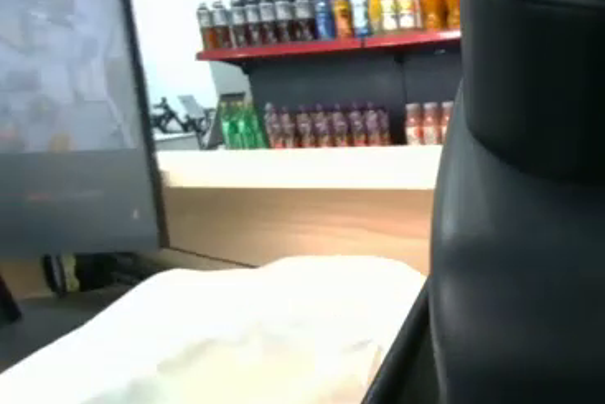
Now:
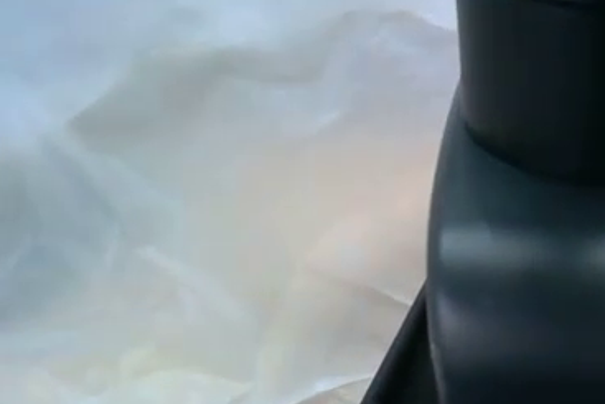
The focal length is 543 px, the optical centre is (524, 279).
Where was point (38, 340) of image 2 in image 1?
out of view
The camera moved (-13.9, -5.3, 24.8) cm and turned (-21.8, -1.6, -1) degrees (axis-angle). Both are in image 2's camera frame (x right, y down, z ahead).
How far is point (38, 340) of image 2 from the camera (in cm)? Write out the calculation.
In image 1: out of view, so can't triangulate
Estimated depth ~ 11.3 cm
